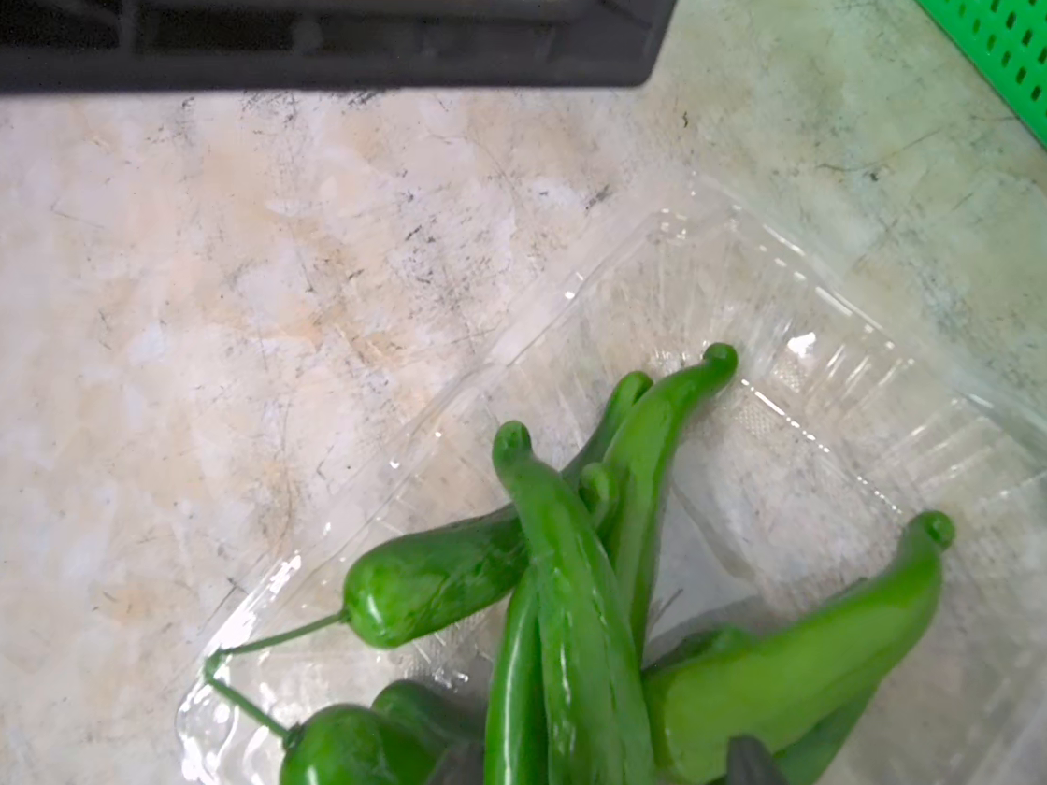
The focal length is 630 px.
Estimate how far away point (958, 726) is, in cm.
16.7
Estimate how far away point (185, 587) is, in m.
0.191
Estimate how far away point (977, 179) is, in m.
0.213
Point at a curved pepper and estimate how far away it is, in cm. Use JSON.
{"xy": [600, 749], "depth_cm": 11.4}
